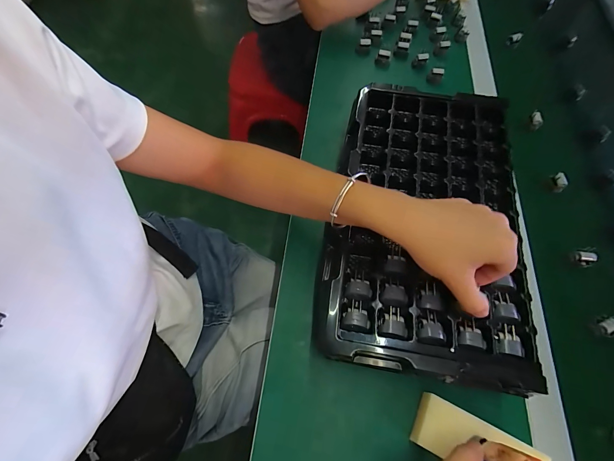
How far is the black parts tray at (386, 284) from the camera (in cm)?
35.7
